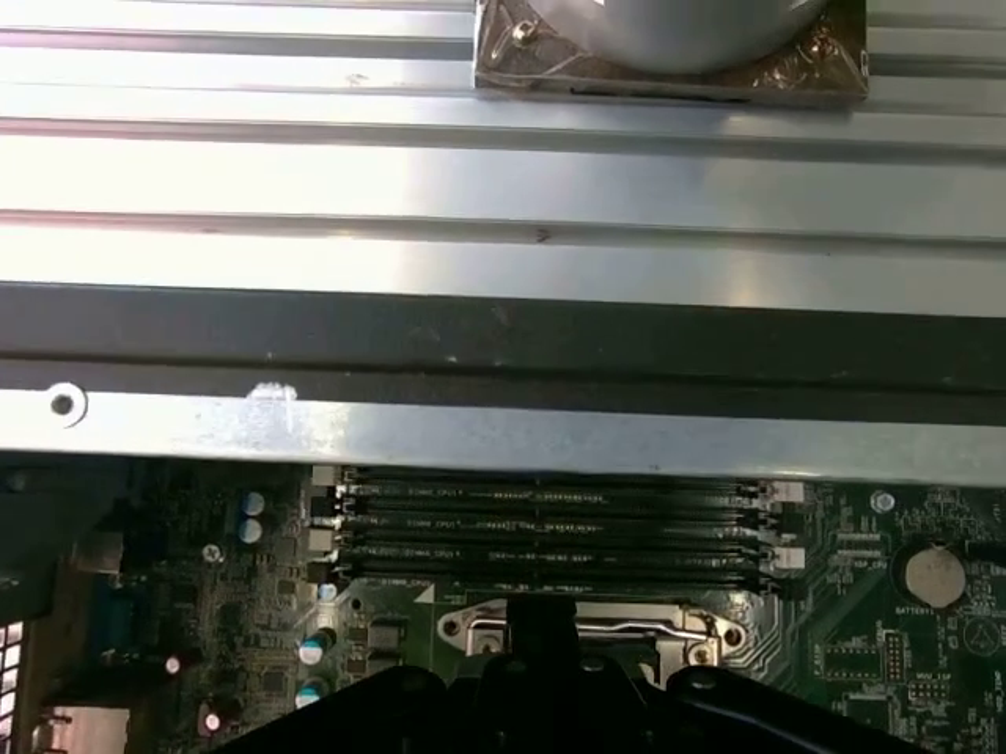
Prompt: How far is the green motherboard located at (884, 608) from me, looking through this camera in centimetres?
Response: 20.8

